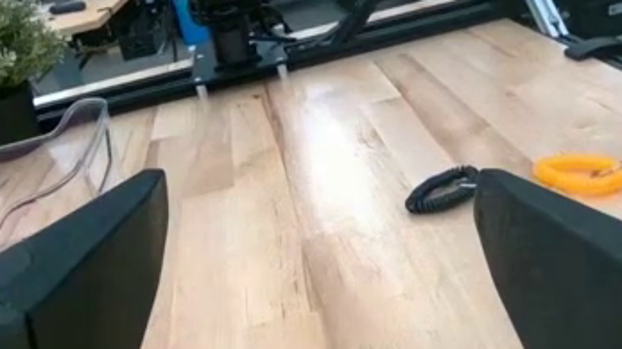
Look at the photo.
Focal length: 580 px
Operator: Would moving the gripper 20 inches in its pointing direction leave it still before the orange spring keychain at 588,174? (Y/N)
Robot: N
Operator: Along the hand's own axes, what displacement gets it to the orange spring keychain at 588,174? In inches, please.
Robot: 8.4 inches to the right / 5.4 inches down / 10.8 inches forward
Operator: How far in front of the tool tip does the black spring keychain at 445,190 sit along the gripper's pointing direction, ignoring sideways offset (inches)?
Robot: 11.2 inches
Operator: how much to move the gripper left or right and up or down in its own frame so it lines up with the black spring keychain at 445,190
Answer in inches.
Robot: 4.5 inches to the right / 6.1 inches down
